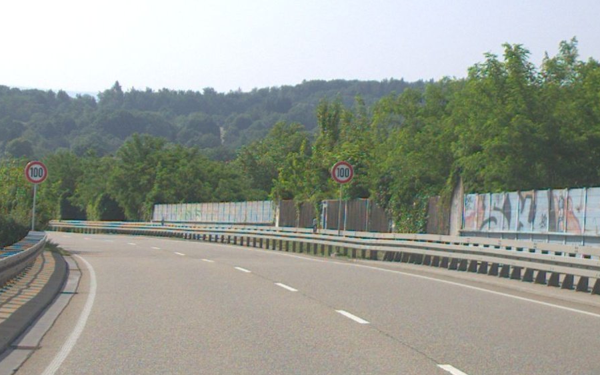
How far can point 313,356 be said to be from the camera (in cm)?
2297

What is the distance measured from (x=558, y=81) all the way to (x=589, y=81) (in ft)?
10.5

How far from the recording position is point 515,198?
215ft

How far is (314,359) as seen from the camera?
22.4 meters

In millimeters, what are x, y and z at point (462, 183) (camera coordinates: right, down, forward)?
(5393, -116, 76238)

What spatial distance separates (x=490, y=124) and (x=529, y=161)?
4306 mm

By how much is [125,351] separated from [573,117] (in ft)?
139

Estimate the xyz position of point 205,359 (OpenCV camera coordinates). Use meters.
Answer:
(-0.93, 1.68, 22.32)

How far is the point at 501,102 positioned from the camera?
6644cm

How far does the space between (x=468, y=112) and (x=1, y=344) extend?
5530cm

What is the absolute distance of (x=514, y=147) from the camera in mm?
64357

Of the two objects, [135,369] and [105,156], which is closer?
[135,369]

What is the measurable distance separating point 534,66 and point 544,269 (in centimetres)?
1999

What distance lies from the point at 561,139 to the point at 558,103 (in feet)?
11.4

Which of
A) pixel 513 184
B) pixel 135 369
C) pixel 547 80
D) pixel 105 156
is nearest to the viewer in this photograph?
pixel 135 369

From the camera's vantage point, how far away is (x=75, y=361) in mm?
21805

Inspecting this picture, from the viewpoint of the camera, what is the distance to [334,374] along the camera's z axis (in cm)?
2043

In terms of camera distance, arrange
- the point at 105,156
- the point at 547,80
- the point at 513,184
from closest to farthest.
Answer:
the point at 547,80
the point at 513,184
the point at 105,156

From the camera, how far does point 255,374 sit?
20.4 metres

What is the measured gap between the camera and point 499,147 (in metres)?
67.4

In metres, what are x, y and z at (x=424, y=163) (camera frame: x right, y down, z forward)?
(4.33, -0.83, 79.90)

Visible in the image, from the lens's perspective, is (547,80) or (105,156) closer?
(547,80)
